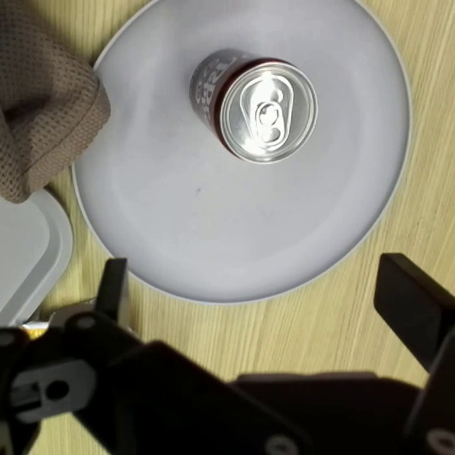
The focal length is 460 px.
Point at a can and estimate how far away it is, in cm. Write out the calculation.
Location: (253, 95)
Edges: (216, 135), (294, 67)
Apparent size = √((294 − 216)² + (135 − 67)²) = 103 px
Actual size ≈ 5.3 cm
Depth = focal length × actual size / apparent size = 460 × 5.3 / 103 = 23.7 cm
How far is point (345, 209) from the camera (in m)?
0.394
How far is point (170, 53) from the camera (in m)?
0.327
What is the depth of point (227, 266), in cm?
40.8
